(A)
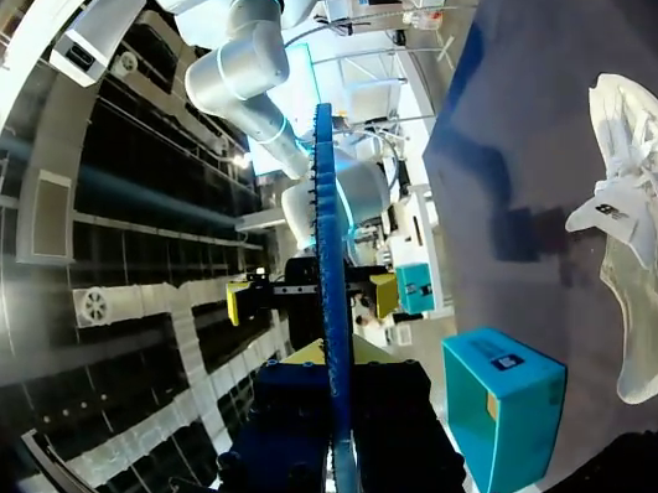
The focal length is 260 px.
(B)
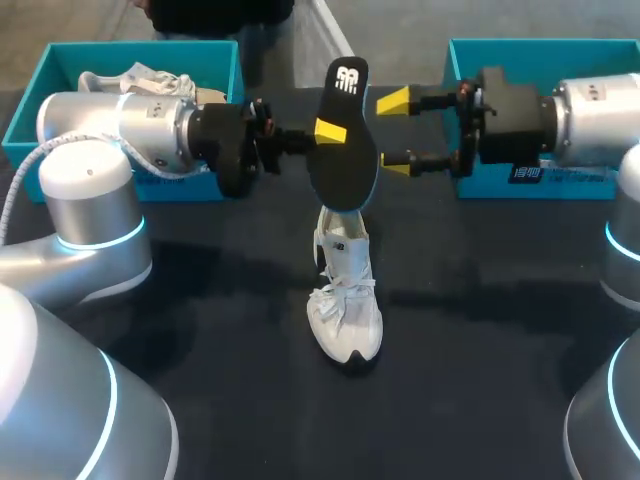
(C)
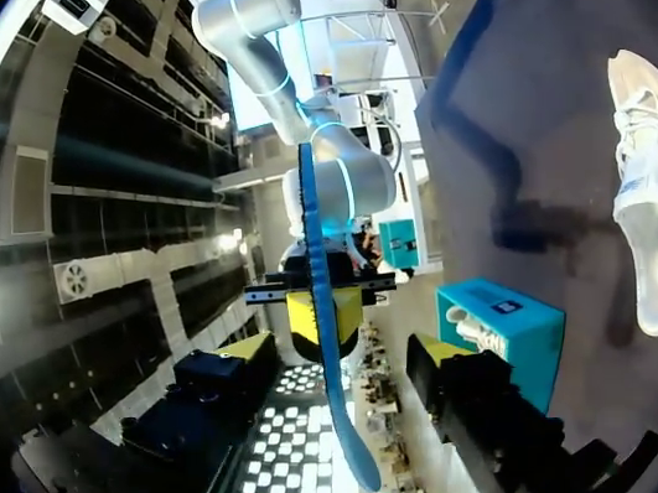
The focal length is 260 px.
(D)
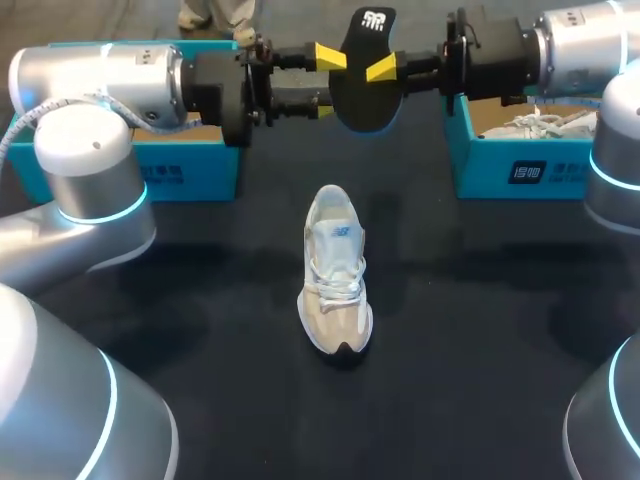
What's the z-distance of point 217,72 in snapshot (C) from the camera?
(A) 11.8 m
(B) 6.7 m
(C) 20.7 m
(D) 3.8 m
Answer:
(B)
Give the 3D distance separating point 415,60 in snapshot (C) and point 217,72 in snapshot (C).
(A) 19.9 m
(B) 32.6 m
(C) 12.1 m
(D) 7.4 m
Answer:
(D)
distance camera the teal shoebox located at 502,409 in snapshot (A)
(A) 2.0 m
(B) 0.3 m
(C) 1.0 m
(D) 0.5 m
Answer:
(B)
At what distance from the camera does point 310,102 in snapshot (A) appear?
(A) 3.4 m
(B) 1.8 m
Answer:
(B)
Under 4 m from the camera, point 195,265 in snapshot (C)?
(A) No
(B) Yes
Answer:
(A)
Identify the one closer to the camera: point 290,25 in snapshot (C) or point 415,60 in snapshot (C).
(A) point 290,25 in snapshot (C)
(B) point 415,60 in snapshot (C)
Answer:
(A)
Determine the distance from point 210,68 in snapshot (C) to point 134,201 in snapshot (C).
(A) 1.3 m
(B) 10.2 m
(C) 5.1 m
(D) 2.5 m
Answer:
(C)
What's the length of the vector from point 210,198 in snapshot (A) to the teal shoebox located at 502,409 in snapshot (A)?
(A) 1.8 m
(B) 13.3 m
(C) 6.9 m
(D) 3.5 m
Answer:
(C)
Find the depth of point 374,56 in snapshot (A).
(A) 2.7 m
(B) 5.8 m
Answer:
(A)
